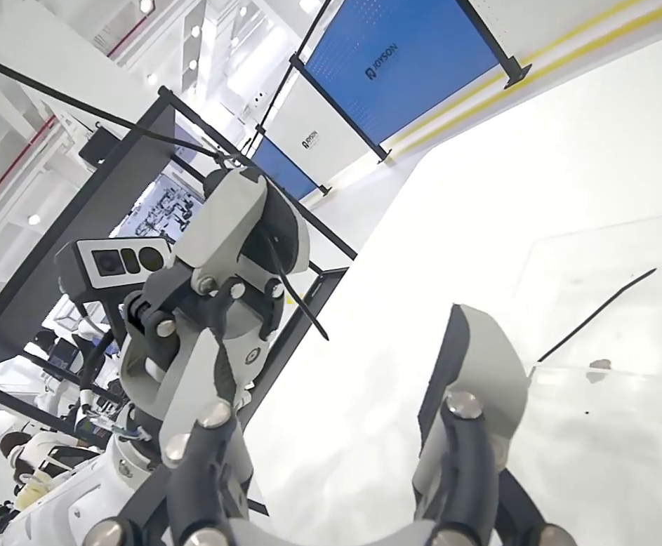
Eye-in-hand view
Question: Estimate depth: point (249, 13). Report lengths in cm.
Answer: 483.5 centimetres.

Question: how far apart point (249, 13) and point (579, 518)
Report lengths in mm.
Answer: 6055 millimetres.

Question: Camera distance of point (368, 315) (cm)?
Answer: 41.6 centimetres.

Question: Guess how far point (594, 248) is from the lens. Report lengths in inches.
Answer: 9.0 inches.

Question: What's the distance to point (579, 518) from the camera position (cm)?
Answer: 13.7 centimetres.

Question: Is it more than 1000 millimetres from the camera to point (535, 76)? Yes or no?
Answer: Yes.

